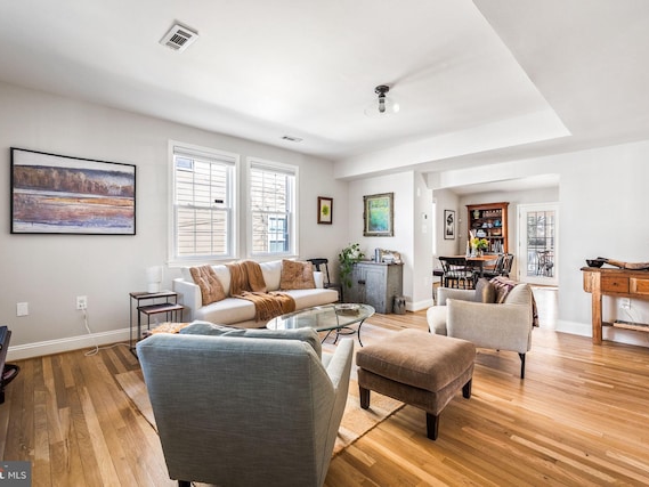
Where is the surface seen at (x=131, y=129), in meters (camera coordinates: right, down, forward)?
(-2.17, -1.28, 3.60)

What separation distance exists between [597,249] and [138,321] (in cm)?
534

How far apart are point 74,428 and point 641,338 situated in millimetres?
5289

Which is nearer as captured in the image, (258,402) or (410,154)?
(258,402)

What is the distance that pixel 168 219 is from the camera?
3.87 m

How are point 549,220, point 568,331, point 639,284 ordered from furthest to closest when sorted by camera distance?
point 549,220 → point 568,331 → point 639,284

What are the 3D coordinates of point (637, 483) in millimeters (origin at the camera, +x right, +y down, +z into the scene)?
(1488, 1142, 1583)

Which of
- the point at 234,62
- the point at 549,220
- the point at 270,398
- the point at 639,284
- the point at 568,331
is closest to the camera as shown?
the point at 270,398

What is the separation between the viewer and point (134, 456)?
5.65ft

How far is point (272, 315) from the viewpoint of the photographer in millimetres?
3672

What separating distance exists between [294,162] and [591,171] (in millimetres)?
3898

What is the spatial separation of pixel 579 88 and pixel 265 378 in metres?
2.93

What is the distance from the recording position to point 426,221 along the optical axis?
5.46 m

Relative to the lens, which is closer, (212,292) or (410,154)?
(212,292)

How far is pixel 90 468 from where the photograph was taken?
1631 millimetres

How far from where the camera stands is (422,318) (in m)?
4.72

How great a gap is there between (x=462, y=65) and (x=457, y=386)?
2390mm

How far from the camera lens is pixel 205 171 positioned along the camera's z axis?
424cm

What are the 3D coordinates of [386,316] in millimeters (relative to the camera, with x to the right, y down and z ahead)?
(912, 1087, 4856)

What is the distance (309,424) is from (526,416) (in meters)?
1.73

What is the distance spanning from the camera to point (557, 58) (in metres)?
2.04

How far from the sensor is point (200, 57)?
2483 millimetres

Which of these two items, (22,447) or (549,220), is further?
(549,220)
